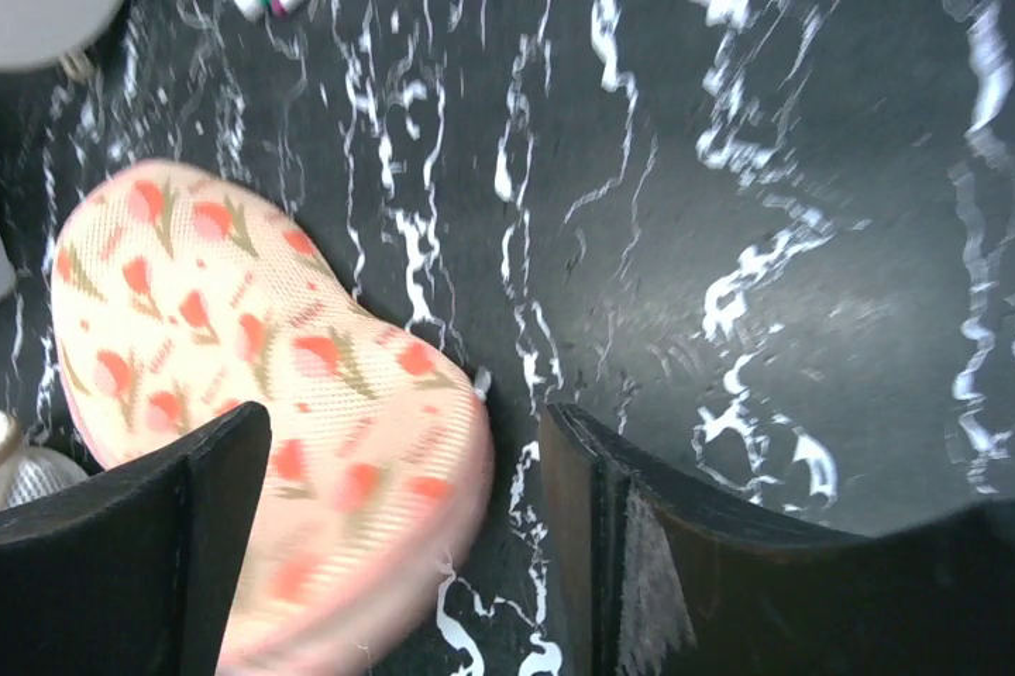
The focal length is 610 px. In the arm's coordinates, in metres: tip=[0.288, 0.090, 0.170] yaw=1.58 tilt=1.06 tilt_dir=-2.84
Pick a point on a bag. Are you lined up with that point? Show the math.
Bag: pixel (219, 324)
Spot straight below the gripper: (566, 413)
Gap right in the picture ~ -0.174 m
Gap up in the picture ~ 0.048 m
Picture right, in the arm's axes = (cos(yaw), sin(yaw)) = (cos(1.58), sin(1.58)) = (-0.009, 1.000)
Picture up, in the arm's axes = (-sin(yaw), cos(yaw)) = (-1.000, -0.009)
Move = gap right * picture right + gap up * picture up = -0.174 * (-0.009, 1.000) + 0.048 * (-1.000, -0.009) = (-0.046, -0.174) m
Target = tip + move = (0.288, 0.090) + (-0.046, -0.174) = (0.242, -0.084) m
Length of the move = sqrt((-0.046)**2 + (-0.174)**2) = 0.180 m
Lined up (within 0.02 m)? 0.180 >= 0.02, so no
